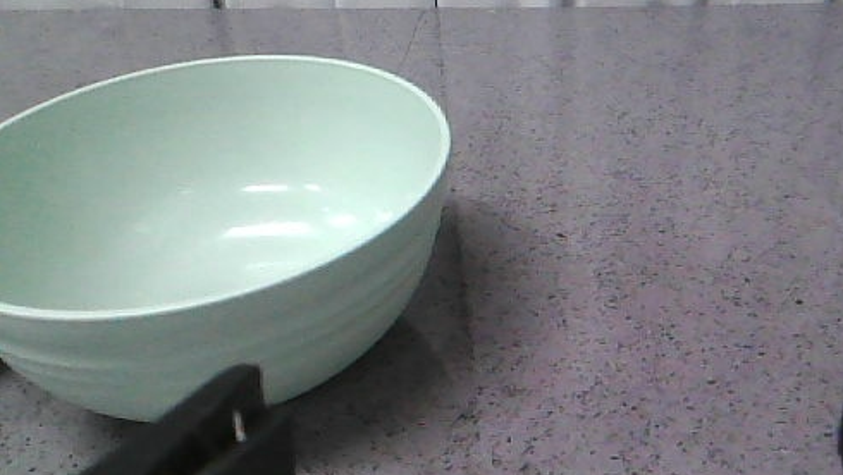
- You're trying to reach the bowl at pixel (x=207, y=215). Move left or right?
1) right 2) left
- 2)
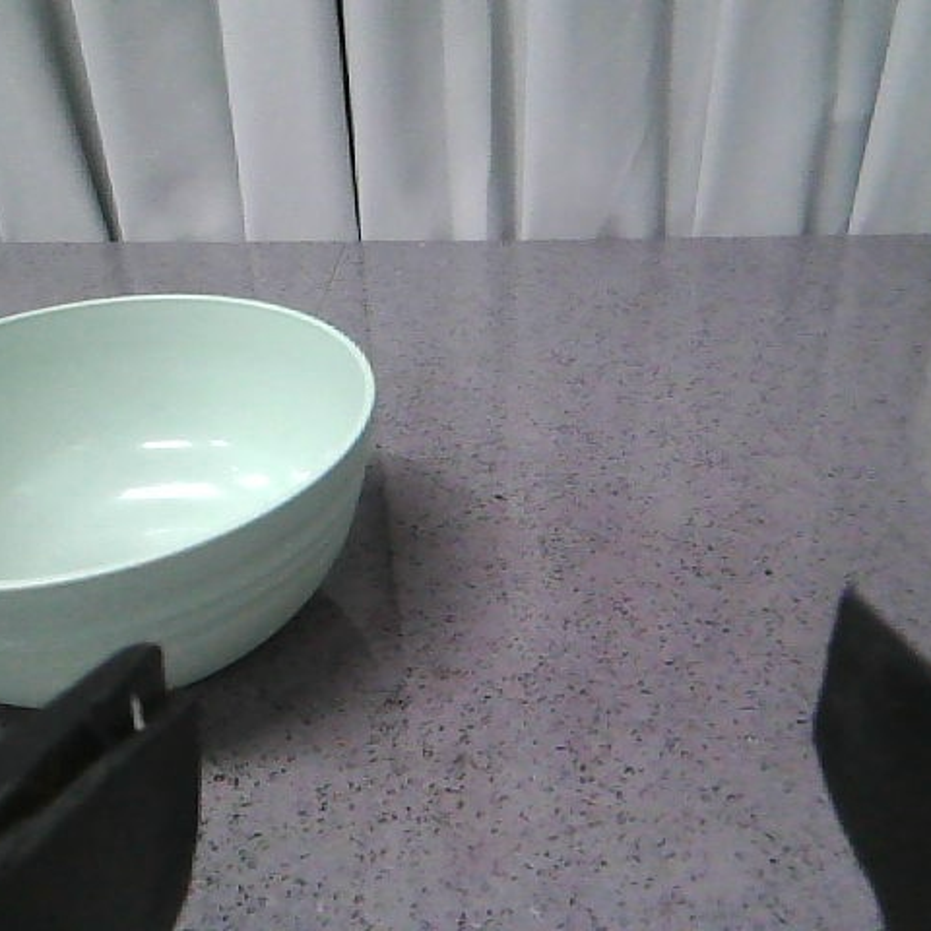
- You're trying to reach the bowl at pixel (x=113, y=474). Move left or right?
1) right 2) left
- 2)
